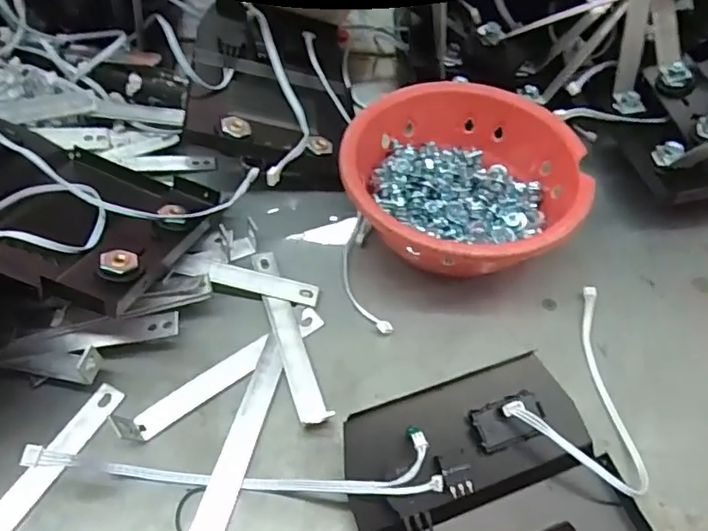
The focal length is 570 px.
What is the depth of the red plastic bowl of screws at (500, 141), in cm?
42.9
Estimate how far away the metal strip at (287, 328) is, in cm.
39.1
